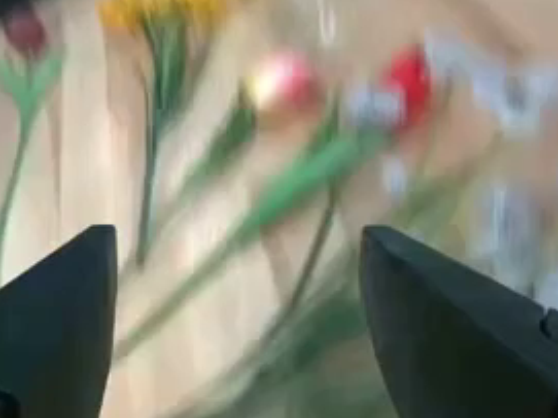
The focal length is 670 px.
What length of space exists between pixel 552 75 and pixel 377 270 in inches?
12.23

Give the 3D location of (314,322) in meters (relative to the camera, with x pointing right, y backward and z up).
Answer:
(0.016, -0.335, -0.054)

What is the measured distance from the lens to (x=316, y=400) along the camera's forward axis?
1.021 feet

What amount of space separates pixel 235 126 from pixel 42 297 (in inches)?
14.25

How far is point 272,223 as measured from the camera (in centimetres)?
37.9

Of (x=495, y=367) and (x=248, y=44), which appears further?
(x=248, y=44)

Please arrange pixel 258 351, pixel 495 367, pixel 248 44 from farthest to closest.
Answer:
pixel 248 44, pixel 258 351, pixel 495 367

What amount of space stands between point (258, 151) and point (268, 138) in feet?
0.035

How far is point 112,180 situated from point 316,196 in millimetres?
157

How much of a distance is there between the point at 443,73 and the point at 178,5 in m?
0.230

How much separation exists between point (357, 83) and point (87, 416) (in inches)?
14.18

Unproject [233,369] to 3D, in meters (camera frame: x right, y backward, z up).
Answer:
(-0.024, -0.339, -0.079)

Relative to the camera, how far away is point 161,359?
36.0 cm

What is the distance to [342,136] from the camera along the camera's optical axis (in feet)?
1.280

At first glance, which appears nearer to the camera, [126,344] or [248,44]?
[126,344]

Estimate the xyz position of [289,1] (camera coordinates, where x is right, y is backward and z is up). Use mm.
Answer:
(7, -504, 159)

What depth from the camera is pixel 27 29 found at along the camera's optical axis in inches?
24.03

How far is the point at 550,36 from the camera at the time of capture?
39.1cm

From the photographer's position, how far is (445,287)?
0.087 m

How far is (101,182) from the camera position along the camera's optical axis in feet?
1.507

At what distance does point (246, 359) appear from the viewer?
0.341m

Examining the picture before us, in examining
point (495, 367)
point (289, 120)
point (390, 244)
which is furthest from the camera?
point (289, 120)
